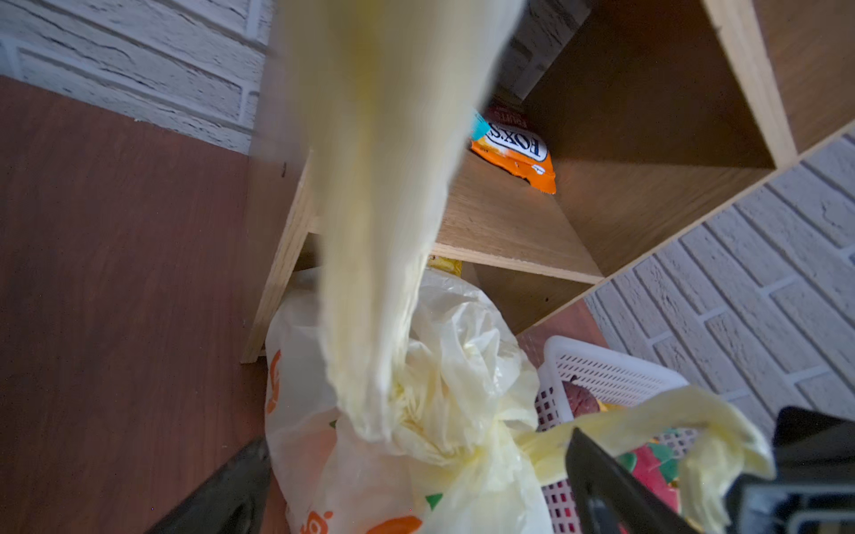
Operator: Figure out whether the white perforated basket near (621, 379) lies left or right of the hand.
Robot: right
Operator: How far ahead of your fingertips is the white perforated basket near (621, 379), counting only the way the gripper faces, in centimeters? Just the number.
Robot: 24.7
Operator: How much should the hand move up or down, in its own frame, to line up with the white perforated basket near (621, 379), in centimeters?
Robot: 21.4 down
